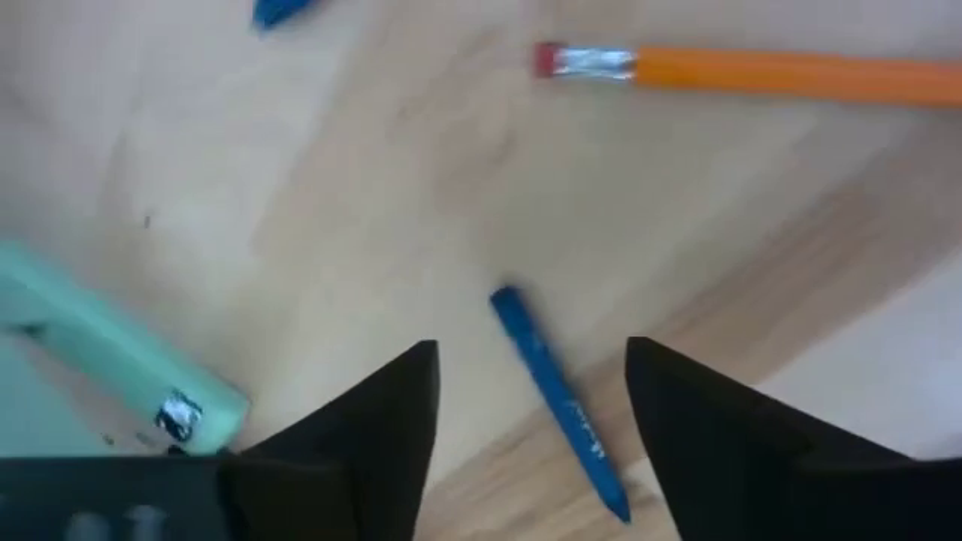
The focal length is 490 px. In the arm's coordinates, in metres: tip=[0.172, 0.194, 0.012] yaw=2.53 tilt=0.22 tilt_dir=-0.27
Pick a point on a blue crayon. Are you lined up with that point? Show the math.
Blue crayon: at (559, 398)
Spot straight below the gripper: (541, 314)
Gap right in the image ≈ 0.006 m
Gap up in the image ≈ -0.026 m
Image right, in the arm's axes = (cos(yaw), sin(yaw)) = (cos(2.53), sin(2.53)) = (-0.819, 0.574)
Image up, in the arm's axes = (-sin(yaw), cos(yaw)) = (-0.574, -0.819)
Move = gap right × image right + gap up × image up = 0.006 × (-0.819, 0.574) + (-0.026) × (-0.574, -0.819) = (0.010, 0.025) m
Goal = tip + move = (0.172, 0.194) + (0.010, 0.025) = (0.182, 0.219) m
Distance to move = √(0.010² + 0.025²) = 0.027 m
Lined up (within 0.02 m)? 0.027 ≥ 0.02, so no
